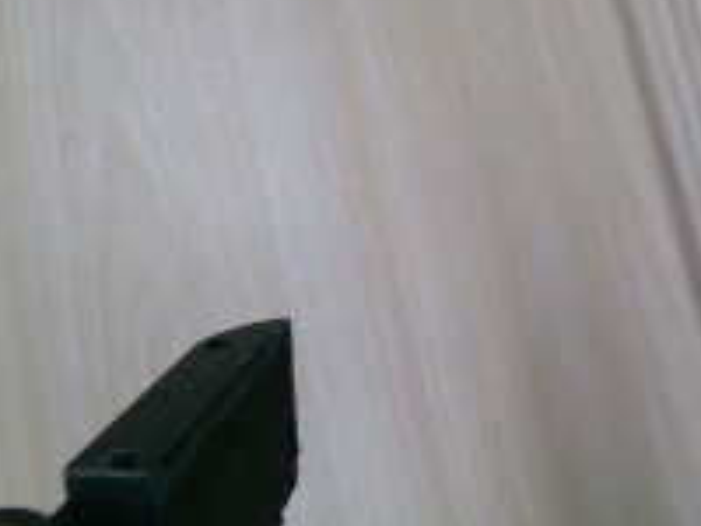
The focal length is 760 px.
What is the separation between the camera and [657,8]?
0.189 meters

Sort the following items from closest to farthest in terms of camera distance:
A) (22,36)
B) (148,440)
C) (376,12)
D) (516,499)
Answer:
1. (148,440)
2. (516,499)
3. (376,12)
4. (22,36)

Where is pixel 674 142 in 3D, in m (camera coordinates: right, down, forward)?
(0.082, -0.031, 0.184)

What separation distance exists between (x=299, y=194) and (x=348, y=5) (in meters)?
0.052

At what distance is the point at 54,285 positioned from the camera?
8.51 inches

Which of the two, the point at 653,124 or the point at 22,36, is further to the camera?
the point at 22,36

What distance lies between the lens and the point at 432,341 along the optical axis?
192mm

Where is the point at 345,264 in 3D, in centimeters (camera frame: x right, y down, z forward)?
(-0.1, 0.1, 20.0)

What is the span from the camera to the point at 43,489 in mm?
210

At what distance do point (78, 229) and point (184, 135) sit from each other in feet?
0.122

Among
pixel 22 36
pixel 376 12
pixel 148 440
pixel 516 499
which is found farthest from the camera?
pixel 22 36

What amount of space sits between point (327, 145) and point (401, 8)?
41mm

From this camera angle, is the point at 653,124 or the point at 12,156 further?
the point at 12,156

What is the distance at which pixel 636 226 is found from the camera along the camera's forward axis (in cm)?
18.4

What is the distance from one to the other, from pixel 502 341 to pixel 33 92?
14.2 centimetres

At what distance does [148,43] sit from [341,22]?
0.171 ft

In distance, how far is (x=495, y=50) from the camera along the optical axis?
0.648 ft

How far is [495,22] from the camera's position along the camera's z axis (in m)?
0.198

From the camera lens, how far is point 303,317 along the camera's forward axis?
200 mm

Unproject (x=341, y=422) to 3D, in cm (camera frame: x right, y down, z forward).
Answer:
(-0.2, 4.1, 19.5)

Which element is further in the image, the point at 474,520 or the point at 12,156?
the point at 12,156

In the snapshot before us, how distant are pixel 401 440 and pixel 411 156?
0.073 meters

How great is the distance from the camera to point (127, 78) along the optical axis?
21.9 centimetres
